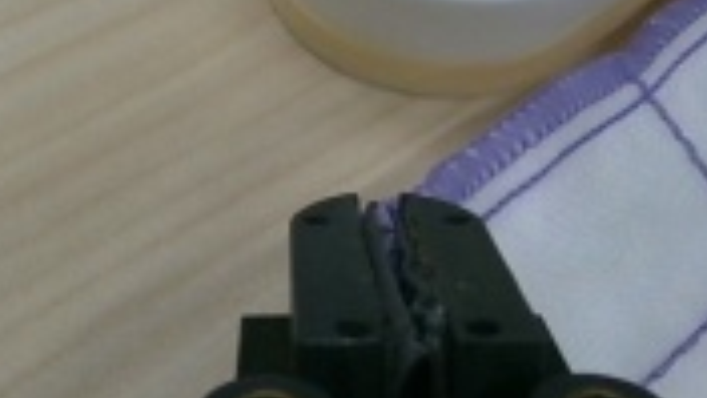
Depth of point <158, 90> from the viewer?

16.0cm.

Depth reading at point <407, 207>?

10.6cm.

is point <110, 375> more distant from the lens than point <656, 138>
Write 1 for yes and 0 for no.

0

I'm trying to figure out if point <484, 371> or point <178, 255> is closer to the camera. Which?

Point <484, 371>.

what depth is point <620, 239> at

13.7cm.

